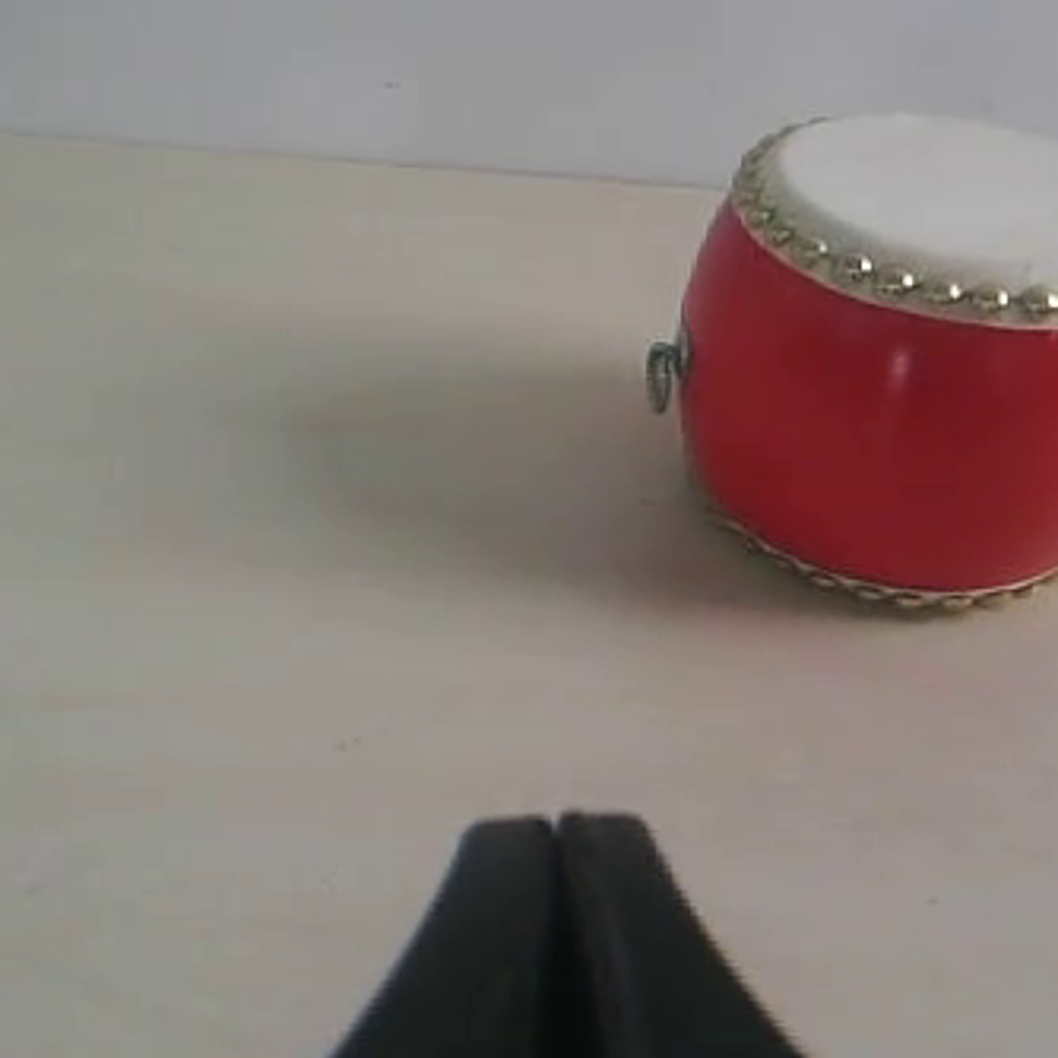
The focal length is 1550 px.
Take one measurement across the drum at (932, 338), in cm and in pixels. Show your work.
Real span ≈ 14.1 cm
Edges: (817, 582), (1028, 138)
Apparent span = √((1028 - 817)² + (582 - 138)²) = 492 px
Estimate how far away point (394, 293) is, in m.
0.572
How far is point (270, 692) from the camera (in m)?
0.388
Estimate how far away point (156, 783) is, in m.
0.361
